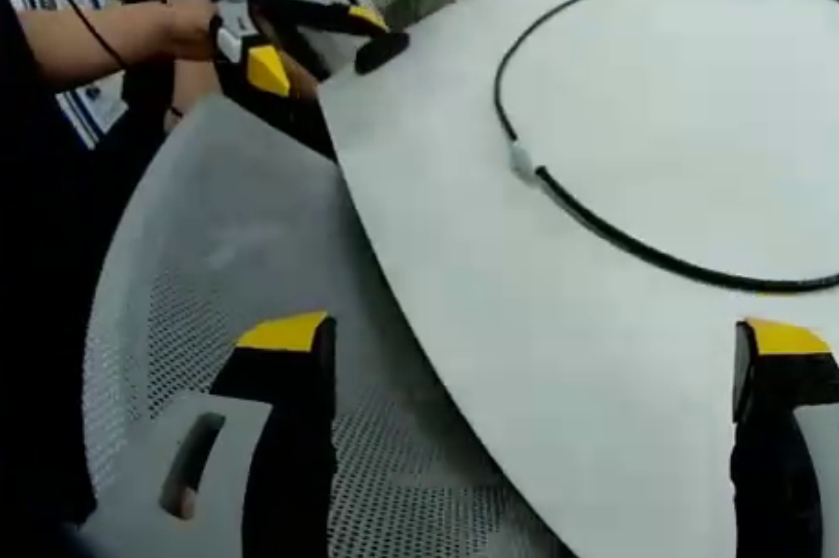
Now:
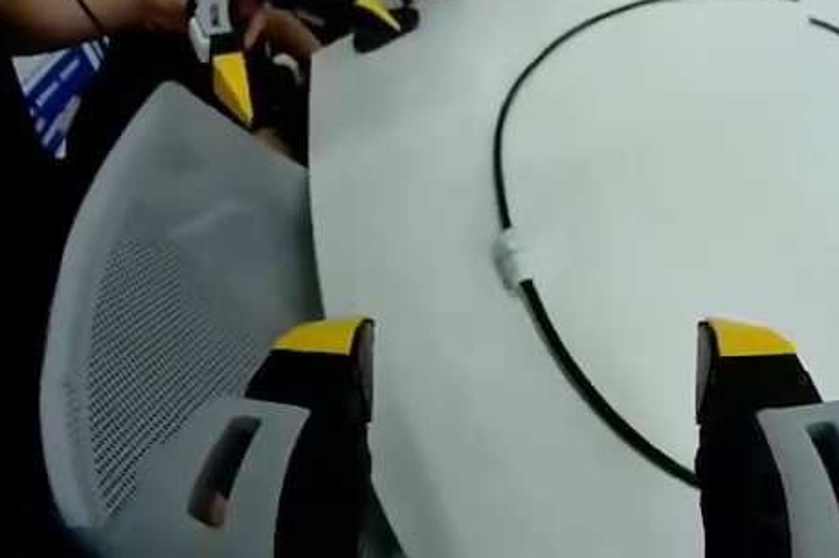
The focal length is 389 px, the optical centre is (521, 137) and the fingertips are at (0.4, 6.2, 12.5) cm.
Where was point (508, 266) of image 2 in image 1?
[523, 162]
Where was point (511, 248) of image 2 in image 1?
[521, 149]
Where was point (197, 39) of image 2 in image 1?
[228, 43]
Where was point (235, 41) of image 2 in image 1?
[264, 39]
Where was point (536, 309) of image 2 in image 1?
[554, 186]
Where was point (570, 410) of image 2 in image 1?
[597, 250]
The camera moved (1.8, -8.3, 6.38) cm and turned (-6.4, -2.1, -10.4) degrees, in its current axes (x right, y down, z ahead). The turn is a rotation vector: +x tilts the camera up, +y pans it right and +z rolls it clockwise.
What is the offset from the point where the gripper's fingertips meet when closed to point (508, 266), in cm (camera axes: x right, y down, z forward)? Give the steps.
Match in image 1: (523, 162)
Lens distortion: small
With the camera's turn undone = (523, 162) rotated by (6.4, 2.1, 10.4) degrees = (537, 120)
Parallax in y = 120 - 266 = -146 px
Pixels from centre = 120 - 137 = -17 px
Depth = (focal length * move down - pixels from centre * move ahead) / parallax = (389 * (-8.3) - (-17) * 6.38) / (-146) = (-3228.7 - (-108.46)) / (-146) = -3120.24 / (-146) = 21.4 cm
Right of the camera: about -0.7 cm
Down from the camera: about 7.4 cm
Offset = (right, down, depth) - fingertips = (-0.7, 7.4, 21.4) - (0.4, 6.2, 12.5) = (-1.1, 1.2, 8.9) cm
Is that point where the fingertips would close? no
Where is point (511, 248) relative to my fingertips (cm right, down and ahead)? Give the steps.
Match in image 1: (521, 149)
Lens distortion: small
With the camera's turn undone = (521, 149) rotated by (6.4, 2.1, 10.4) degrees = (537, 107)
Parallax in y = 107 - 248 = -141 px
Pixels from centre = 107 - 137 = -30 px
Depth = (focal length * move down - pixels from centre * move ahead) / parallax = (389 * (-8.3) - (-30) * 6.38) / (-141) = (-3228.7 - (-191.4)) / (-141) = -3037.3 / (-141) = 21.5 cm
Right of the camera = (x - centre x) * depth / focal length = (511 - 521) * 21.5 / 389 = -0.6 cm
Down from the camera = (y - centre y) * depth / focal length = (248 - 137) * 21.5 / 389 = 6.1 cm
Offset = (right, down, depth) - fingertips = (-0.6, 6.1, 21.5) - (0.4, 6.2, 12.5) = (-1.0, -0.1, 9.0) cm
Is that point where the fingertips would close? no
